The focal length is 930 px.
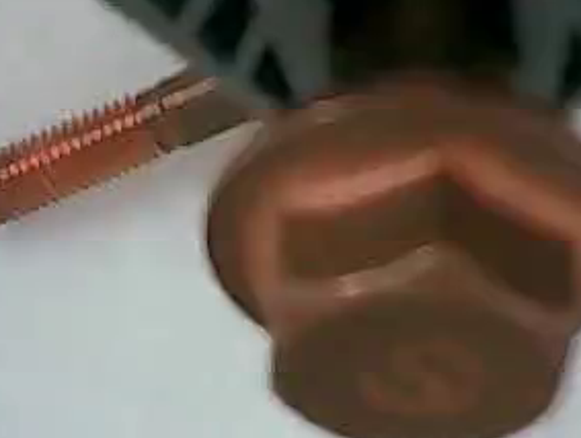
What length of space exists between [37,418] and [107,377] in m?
0.02

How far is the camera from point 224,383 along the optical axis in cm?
26.5

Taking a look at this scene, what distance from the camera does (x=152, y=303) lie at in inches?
10.35

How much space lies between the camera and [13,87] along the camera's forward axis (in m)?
0.26

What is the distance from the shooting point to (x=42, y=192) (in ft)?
0.78

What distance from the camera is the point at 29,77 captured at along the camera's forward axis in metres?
0.26

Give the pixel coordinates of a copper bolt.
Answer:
(419, 268)

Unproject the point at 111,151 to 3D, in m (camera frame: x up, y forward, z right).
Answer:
(0.018, 0.239, -0.046)

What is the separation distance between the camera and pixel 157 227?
0.864ft

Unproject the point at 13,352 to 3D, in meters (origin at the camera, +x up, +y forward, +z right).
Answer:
(-0.038, 0.258, -0.079)

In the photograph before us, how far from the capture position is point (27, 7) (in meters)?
0.26

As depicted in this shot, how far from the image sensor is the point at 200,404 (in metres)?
0.27
